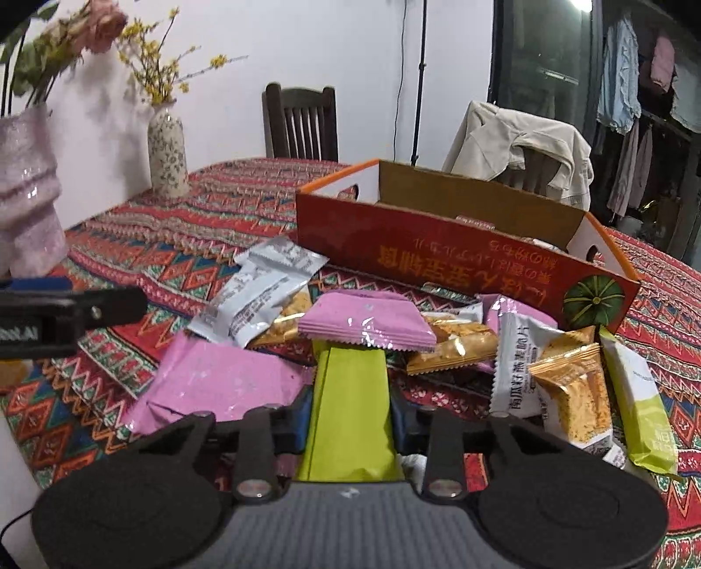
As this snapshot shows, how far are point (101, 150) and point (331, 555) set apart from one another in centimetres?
71.8

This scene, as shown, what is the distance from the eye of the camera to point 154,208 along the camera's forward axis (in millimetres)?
470

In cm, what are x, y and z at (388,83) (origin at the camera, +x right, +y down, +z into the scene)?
(20.1, -124.8, 141.7)

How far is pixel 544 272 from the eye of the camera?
0.231 meters

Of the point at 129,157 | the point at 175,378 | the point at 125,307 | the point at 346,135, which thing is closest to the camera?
the point at 125,307

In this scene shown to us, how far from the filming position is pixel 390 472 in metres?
0.088

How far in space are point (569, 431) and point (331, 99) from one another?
1.292 m

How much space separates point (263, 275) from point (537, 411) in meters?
0.210

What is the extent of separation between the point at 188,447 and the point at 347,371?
78 mm

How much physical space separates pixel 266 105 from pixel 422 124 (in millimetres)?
1118

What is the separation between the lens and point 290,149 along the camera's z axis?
37.11 inches

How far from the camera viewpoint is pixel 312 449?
93 millimetres

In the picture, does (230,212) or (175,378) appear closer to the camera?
(175,378)

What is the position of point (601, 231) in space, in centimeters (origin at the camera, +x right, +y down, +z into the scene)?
(30.0, -10.1, 29.6)

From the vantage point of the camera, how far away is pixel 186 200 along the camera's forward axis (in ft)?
1.611

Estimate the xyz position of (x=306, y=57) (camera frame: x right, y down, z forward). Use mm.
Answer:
(-155, -904, 866)

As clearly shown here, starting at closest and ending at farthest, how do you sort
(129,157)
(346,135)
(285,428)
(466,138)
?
(285,428), (129,157), (466,138), (346,135)

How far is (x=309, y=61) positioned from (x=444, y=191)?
2.930 ft

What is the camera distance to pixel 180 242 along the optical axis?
354 mm

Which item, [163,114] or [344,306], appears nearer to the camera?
[344,306]

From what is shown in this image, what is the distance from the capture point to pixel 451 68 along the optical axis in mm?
1369

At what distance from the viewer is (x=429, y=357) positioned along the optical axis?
0.186m

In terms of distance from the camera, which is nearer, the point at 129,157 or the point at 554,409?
the point at 554,409
